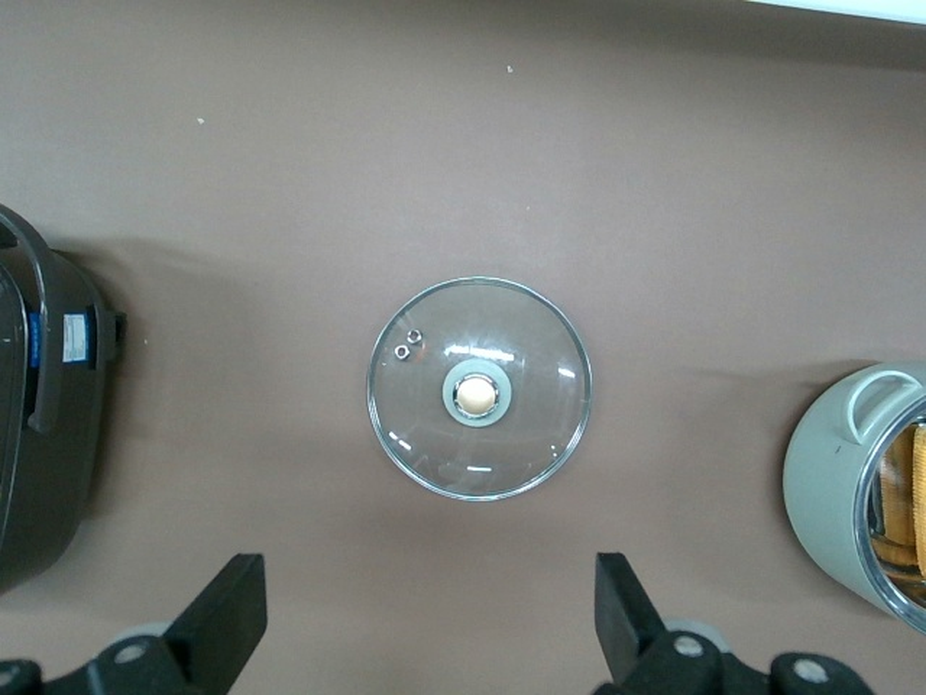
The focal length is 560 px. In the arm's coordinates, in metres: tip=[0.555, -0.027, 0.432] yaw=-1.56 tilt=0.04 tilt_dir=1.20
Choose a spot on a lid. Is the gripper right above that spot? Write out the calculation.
Lid: at (481, 375)
Going straight down, the gripper lands at: (471, 382)
Error right in the image: about 0.009 m
Error up in the image: about 0.007 m
Image right, in the arm's axes = (cos(yaw), sin(yaw)) = (cos(-1.56), sin(-1.56)) = (0.011, -1.000)
Image up, in the arm's axes = (-sin(yaw), cos(yaw)) = (1.000, 0.011)
Move = error right * image right + error up * image up = 0.009 * (0.011, -1.000) + 0.007 * (1.000, 0.011) = (0.007, -0.009) m
New position = tip + move = (0.555, -0.027) + (0.007, -0.009) = (0.562, -0.036) m
Length of the move = sqrt(0.007^2 + (-0.009)^2) = 0.011 m
Lined up (within 0.02 m)? 0.011 < 0.02, so yes
